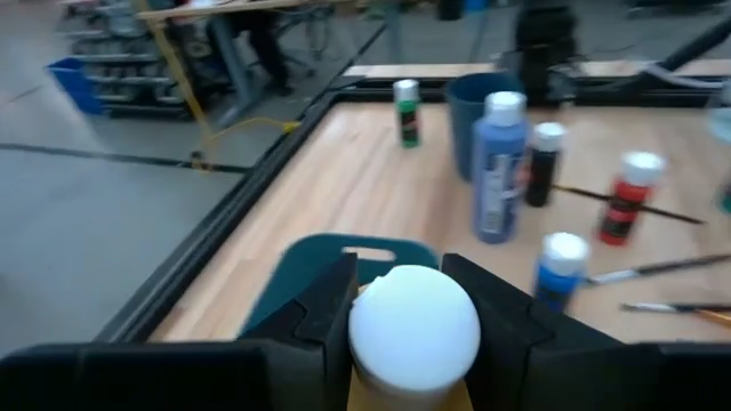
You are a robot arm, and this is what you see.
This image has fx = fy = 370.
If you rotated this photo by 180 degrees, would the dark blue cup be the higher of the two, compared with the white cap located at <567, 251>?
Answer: no
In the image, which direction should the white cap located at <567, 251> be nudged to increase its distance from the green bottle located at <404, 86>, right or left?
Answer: right
